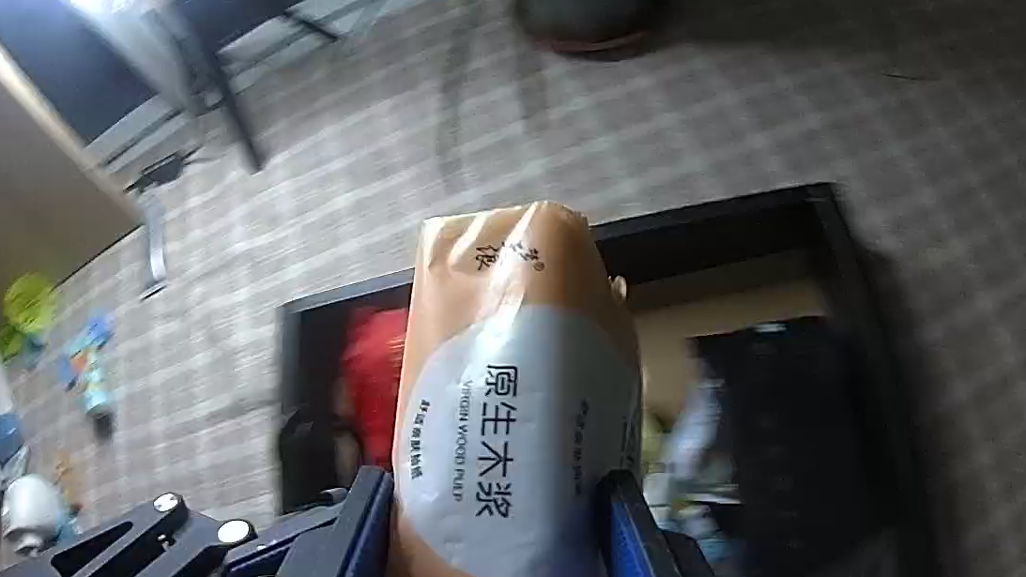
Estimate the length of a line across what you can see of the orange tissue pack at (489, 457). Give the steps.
Real size ≈ 4.2 cm
Endpoints: (393, 445), (609, 473)
Size in pixels = √((609 − 393)² + (473 − 445)²) = 218 px
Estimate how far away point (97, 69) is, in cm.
51.1
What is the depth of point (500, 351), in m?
0.104
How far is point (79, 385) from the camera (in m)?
0.430
